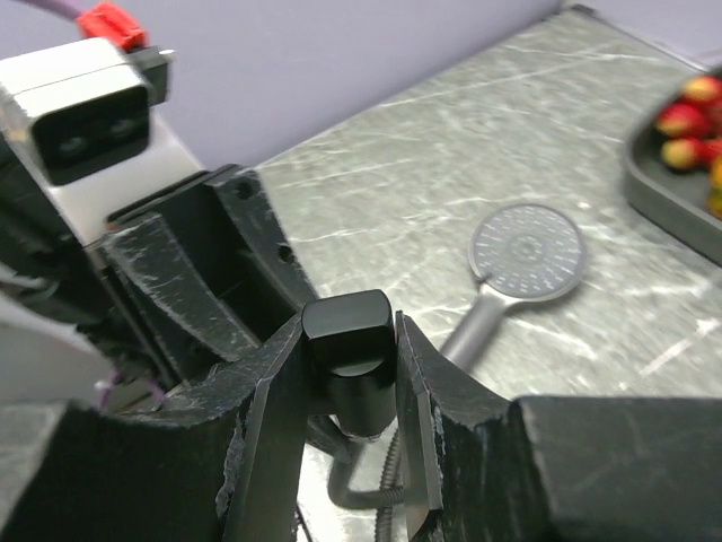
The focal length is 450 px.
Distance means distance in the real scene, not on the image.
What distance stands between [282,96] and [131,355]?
1.413ft

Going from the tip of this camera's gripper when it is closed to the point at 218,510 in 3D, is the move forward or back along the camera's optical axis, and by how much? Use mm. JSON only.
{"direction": "back", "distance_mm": 84}

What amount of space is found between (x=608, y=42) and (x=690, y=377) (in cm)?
53.2

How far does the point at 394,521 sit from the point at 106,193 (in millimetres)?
343

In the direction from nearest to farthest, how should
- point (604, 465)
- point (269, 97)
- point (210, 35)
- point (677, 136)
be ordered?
point (604, 465) → point (677, 136) → point (210, 35) → point (269, 97)

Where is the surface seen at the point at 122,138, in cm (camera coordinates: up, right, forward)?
(5.0, -9.4, 16.8)

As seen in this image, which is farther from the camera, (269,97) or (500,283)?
(269,97)

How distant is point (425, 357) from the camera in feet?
0.34

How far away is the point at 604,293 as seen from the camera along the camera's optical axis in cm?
45.9

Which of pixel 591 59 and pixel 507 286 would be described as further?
pixel 591 59

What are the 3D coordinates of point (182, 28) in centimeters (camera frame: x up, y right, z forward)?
(28.4, -22.2, 52.1)

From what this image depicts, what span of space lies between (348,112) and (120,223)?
0.59m

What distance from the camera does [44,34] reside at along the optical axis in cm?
46.8

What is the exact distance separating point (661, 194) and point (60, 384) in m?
0.69

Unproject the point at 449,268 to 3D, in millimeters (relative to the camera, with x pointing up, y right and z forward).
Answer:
(1, 91, 507)

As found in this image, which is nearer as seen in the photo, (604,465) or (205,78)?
(604,465)

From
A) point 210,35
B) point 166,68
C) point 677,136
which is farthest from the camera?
point 210,35

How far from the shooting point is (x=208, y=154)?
0.65 m

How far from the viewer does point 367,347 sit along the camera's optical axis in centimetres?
12.1

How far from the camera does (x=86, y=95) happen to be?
0.14 meters

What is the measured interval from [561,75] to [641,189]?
0.28 metres

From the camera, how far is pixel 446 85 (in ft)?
2.25

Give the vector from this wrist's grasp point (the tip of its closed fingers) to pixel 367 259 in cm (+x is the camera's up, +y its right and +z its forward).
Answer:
(3.0, 0.2, 38.4)

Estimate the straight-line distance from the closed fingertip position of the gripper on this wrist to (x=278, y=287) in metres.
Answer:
0.06

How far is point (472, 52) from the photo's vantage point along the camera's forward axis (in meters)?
0.75

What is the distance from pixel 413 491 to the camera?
0.300ft

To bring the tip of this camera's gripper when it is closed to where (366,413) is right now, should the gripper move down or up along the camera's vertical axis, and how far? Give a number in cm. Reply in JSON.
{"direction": "down", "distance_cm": 2.7}
